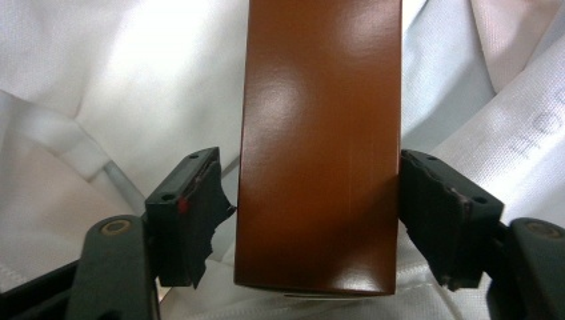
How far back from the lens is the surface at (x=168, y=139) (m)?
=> 0.164 meters, roughly.
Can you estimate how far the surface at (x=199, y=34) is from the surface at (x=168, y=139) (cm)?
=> 6.1 centimeters
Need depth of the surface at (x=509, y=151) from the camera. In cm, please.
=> It's 11.6 centimeters away.
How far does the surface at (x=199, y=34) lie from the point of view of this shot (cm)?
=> Depth: 15.8 centimeters.
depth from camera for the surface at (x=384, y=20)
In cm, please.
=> About 8.7 centimeters.
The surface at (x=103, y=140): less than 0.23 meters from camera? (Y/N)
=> Y
